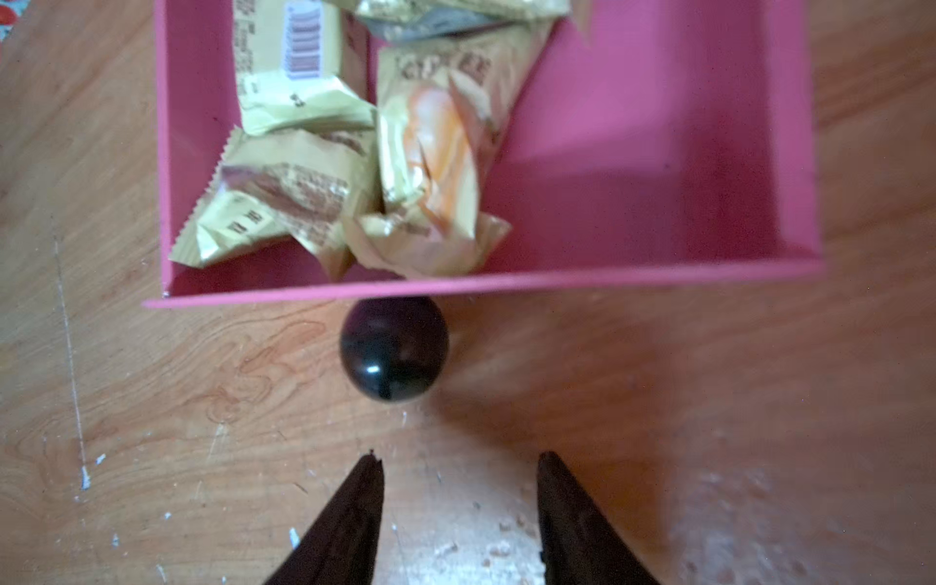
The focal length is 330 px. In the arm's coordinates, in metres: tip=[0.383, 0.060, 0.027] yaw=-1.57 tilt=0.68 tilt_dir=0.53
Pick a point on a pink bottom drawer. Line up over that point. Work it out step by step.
Pink bottom drawer: at (651, 181)
Spot straight below the gripper: (474, 457)
Gap right in the picture ≈ 0.054 m
Gap up in the picture ≈ 0.077 m
Picture right, in the arm's axes = (cos(yaw), sin(yaw)) = (cos(-1.57), sin(-1.57)) = (0.001, -1.000)
Picture up, in the arm's axes = (-sin(yaw), cos(yaw)) = (1.000, 0.001)
Move = gap right × picture right + gap up × picture up = 0.054 × (0.001, -1.000) + 0.077 × (1.000, 0.001) = (0.077, -0.054) m
New position = tip + move = (0.383, 0.060) + (0.077, -0.054) = (0.460, 0.006) m
Length of the move = √(0.077² + (-0.054)²) = 0.094 m
Lined up to begin with (within 0.02 m)? 0.094 ≥ 0.02, so no
